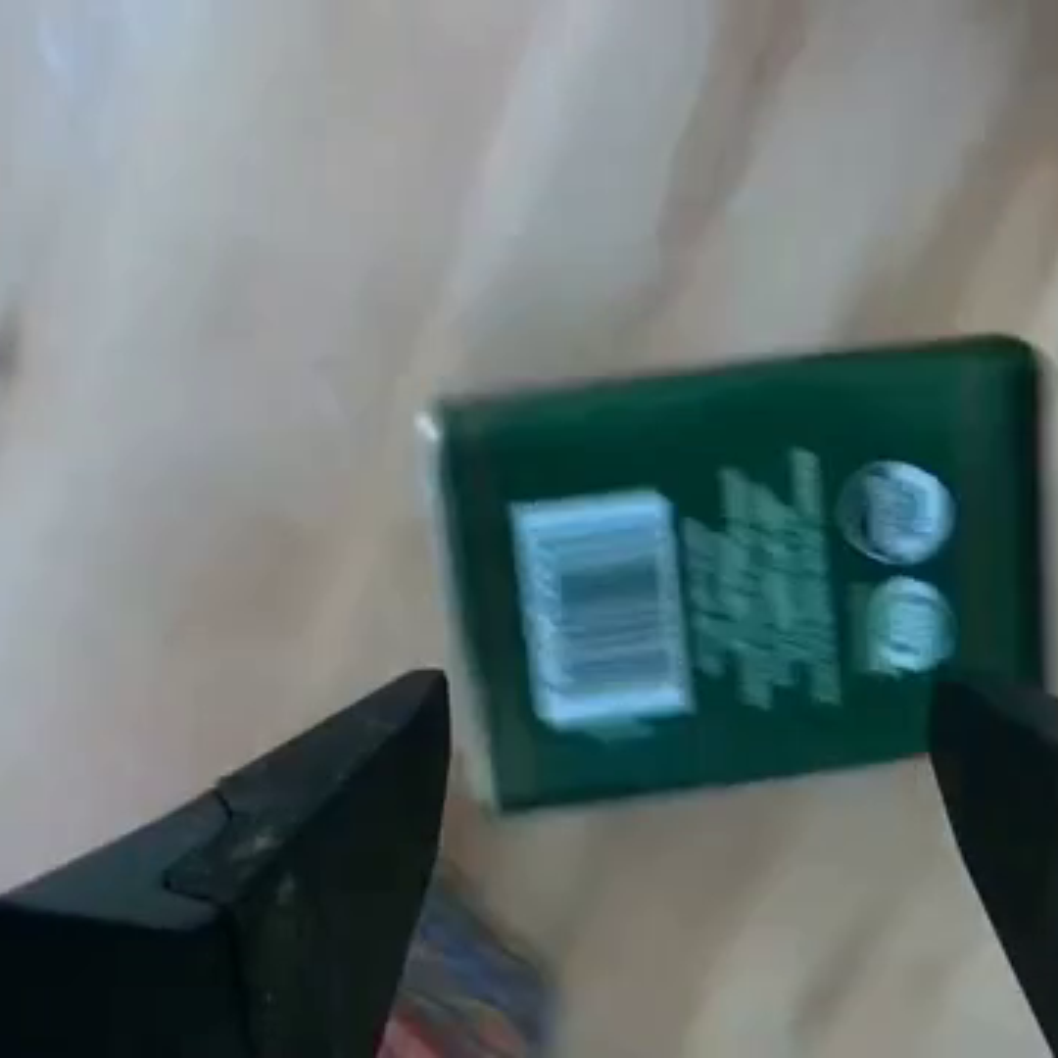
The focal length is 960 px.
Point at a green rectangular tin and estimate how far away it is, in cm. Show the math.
Location: (739, 565)
Opposite edges: (453, 608), (1040, 541)
Size in pixels = sqrt((1040 - 453)**2 + (608 - 541)**2) = 591 px
True size ~ 7.8 cm
Depth = focal length * true size / size in pixels = 960 * 7.8 / 591 = 12.7 cm
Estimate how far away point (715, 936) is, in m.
0.175
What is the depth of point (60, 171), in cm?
13.9
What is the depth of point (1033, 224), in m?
0.154
